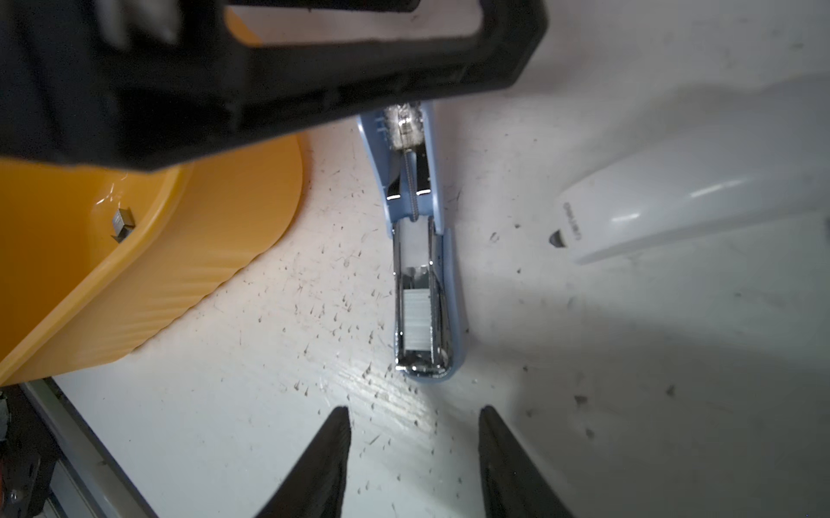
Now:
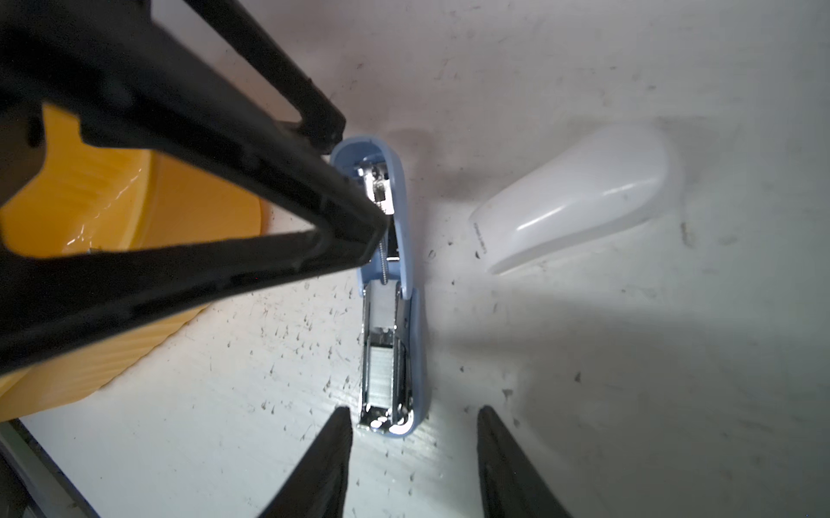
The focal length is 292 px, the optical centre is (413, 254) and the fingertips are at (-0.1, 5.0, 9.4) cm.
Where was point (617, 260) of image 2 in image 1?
[730, 258]
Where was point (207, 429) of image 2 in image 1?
[237, 404]
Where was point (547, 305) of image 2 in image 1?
[636, 304]
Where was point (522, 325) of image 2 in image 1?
[602, 324]
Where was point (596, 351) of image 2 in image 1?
[697, 363]
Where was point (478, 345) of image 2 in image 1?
[546, 343]
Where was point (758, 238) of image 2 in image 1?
out of view
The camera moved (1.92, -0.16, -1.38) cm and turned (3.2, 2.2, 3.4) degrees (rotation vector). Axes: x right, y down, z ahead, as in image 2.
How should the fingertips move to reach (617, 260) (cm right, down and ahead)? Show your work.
Match in image 1: (730, 258)
Lens distortion: small
With the camera's turn undone = (730, 258) rotated by (-3.2, -2.2, -3.4) degrees = (707, 256)
Shift in x = 707 − 617 = 90 px
Pixels from centre = 707 − 413 = 294 px
Depth = (focal length × move right − pixels from centre × move ahead) ÷ shift = (292 × 1.92 − 294 × (-1.38)) ÷ 90 = (560.64 − (-405.72)) ÷ 90 = 966.36 ÷ 90 = 10.7 cm
Right of the camera = (x − centre x) × depth ÷ focal length = (617 − 413) × 10.7 ÷ 292 = 7.5 cm
Down from the camera = (y − centre y) × depth ÷ focal length = (260 − 254) × 10.7 ÷ 292 = 0.2 cm
From the fingertips = (right, down, depth) − fingertips = (7.5, 0.2, 10.7) − (-0.1, 5.0, 9.4) = (7.6, -4.8, 1.3) cm
Between the fingers? no
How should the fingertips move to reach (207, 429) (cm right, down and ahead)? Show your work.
Match in image 1: (237, 404)
Lens distortion: small
With the camera's turn undone = (237, 404) rotated by (-3.2, -2.2, -3.4) degrees = (226, 441)
Shift in x = 226 − 207 = 19 px
Pixels from centre = 226 − 413 = -187 px
Depth = (focal length × move right − pixels from centre × move ahead) ÷ shift = (292 × 1.92 − (-187) × (-1.38)) ÷ 19 = (560.64 − 258.06) ÷ 19 = 302.58 ÷ 19 = 15.9 cm
Right of the camera ≈ -11.3 cm
Down from the camera ≈ 9.0 cm
From the fingertips = (right, down, depth) − fingertips = (-11.3, 9.0, 15.9) − (-0.1, 5.0, 9.4) = (-11.2, 4.0, 6.5) cm
Between the fingers? no
